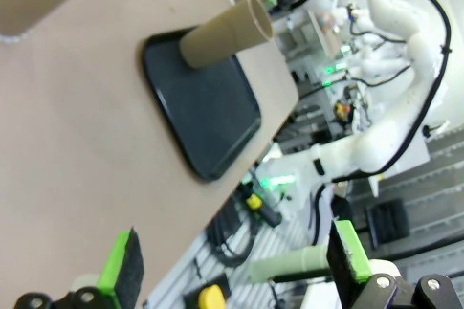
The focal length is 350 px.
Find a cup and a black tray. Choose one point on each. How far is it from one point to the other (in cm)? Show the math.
Cup: at (242, 28), depth ≈ 55.3 cm
Black tray: at (209, 105), depth ≈ 65.8 cm
Offset in the image plane ≈ 13.4 cm
Depth offset = 65.8 − 55.3 = 10.5 cm
Straight-line distance = √(offset in the image plane² + depth offset²) = √(13.4² + 10.5²) = 17.0 cm
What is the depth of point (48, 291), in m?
0.293
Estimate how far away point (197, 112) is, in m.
0.617
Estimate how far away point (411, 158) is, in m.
2.213
